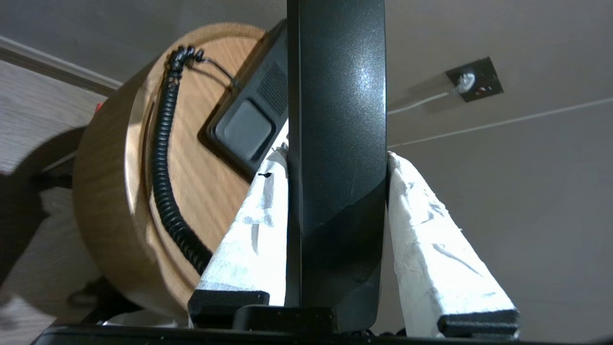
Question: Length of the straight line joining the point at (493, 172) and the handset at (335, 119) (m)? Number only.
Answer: 0.956

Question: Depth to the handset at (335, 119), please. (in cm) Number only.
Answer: 9.6

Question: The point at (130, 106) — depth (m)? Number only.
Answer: 0.293

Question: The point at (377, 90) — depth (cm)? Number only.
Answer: 9.8

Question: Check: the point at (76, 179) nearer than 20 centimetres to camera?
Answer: no

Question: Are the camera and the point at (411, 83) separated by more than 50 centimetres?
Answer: yes

